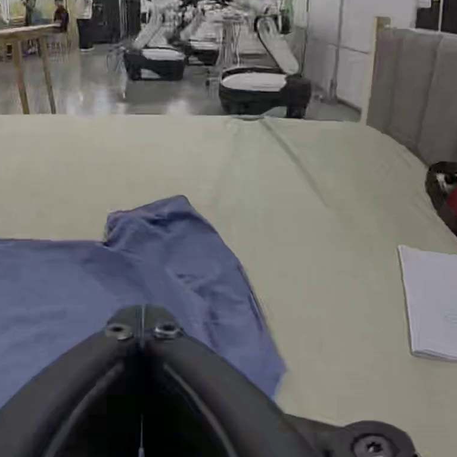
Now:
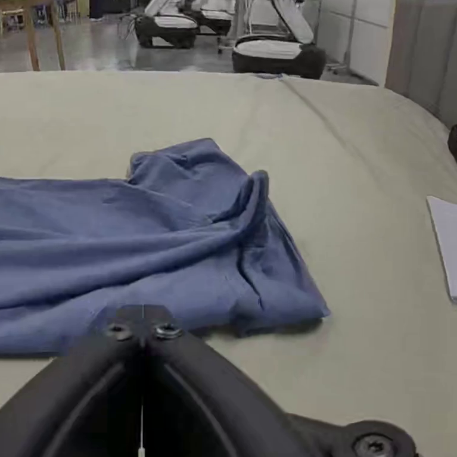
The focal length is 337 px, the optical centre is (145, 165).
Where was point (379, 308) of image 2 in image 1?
[338, 364]
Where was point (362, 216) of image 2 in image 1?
[329, 270]
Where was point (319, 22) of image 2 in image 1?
[305, 50]
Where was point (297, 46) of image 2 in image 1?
[282, 78]
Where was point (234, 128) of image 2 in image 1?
[212, 178]
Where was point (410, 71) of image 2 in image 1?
[391, 107]
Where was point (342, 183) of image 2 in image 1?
[313, 235]
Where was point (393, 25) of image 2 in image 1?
[374, 62]
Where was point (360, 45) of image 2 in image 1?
[345, 73]
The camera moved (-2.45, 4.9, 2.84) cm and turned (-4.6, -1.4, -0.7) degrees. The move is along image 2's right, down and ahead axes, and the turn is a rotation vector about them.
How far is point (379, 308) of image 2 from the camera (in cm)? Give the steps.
In image 1: (338, 364)
Lens distortion: too large to triangulate
Estimated depth ≈ 27.0 cm
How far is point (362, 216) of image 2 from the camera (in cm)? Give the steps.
In image 1: (329, 270)
Lens distortion: too large to triangulate
Estimated depth ≈ 39.6 cm
